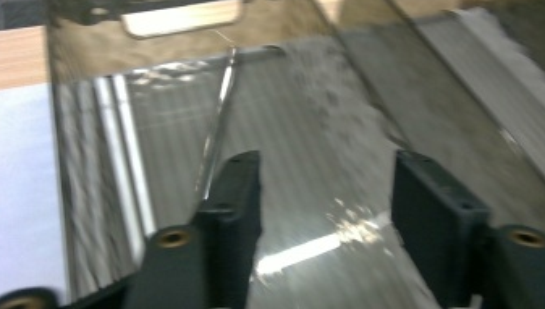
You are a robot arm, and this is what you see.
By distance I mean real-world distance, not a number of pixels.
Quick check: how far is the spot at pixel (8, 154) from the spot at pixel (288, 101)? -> Roughly 18.9 centimetres.
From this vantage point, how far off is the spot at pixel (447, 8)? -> Its depth is about 35.0 centimetres.
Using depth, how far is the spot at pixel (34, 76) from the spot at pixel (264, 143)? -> The distance is about 20.0 centimetres.
